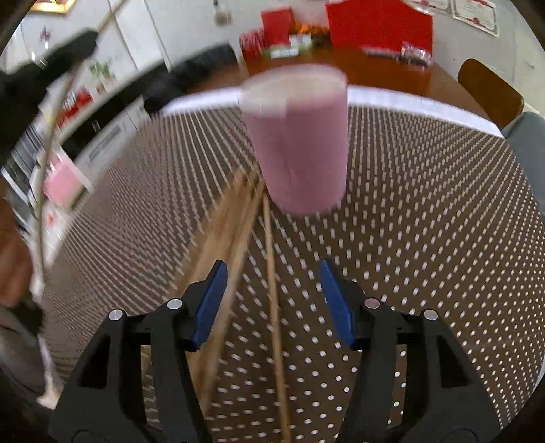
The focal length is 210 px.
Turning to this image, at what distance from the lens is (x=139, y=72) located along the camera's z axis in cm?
87.1

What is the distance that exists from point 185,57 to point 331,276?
1445mm

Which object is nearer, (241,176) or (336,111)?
(336,111)

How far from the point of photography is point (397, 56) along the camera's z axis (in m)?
0.475

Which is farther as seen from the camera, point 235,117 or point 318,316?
point 235,117

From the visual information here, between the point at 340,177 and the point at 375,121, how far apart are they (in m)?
0.165

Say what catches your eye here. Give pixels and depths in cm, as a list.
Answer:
- pink cup [300,143]: 12.9 cm

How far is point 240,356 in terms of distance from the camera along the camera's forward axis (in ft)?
0.427

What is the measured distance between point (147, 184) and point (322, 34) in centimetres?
84.8

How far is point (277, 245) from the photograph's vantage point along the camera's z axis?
0.595ft

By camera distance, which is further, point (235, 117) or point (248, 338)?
point (235, 117)

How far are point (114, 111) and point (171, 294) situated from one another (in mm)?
1199

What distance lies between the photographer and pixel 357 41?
1.794 ft

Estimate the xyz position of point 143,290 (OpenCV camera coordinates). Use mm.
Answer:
(-137, 84, 179)

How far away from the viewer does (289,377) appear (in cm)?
11.5

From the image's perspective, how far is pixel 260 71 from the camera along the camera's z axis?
1.685 feet

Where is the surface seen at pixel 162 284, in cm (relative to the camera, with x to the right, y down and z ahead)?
(-11.1, 7.4, 18.0)

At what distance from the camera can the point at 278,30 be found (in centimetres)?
64.2
